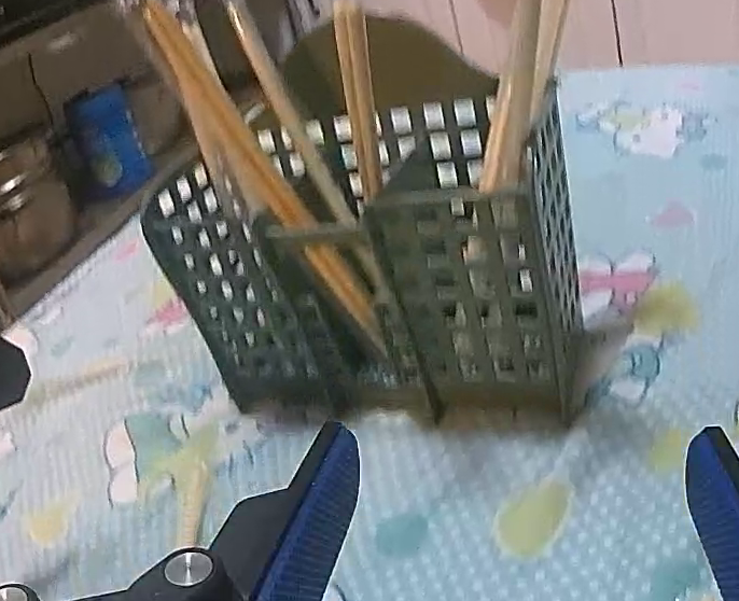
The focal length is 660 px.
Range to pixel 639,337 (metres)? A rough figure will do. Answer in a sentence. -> The camera sees pixel 639,337 at a depth of 0.28 metres.
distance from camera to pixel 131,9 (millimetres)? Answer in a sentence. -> In this image, the depth of pixel 131,9 is roughly 232 millimetres.
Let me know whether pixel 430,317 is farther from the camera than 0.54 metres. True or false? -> false
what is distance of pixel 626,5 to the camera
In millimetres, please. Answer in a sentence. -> Looking through the camera, pixel 626,5 is about 1428 millimetres away.
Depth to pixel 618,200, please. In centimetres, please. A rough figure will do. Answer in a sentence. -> The camera sees pixel 618,200 at a depth of 39 centimetres.
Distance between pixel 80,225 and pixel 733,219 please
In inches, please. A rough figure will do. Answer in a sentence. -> The distance separating pixel 80,225 and pixel 733,219 is roughly 42 inches.
